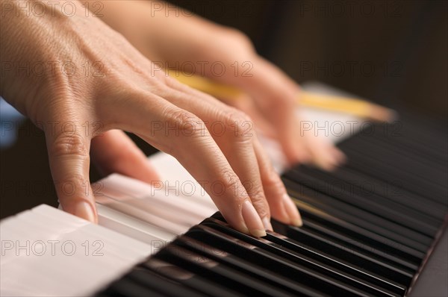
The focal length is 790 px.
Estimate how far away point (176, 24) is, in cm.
54.8
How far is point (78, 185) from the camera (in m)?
0.29
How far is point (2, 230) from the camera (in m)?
0.28
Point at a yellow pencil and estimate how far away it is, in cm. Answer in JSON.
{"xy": [302, 98], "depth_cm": 55.2}
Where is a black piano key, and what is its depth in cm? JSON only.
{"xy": [367, 201], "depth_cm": 38.3}
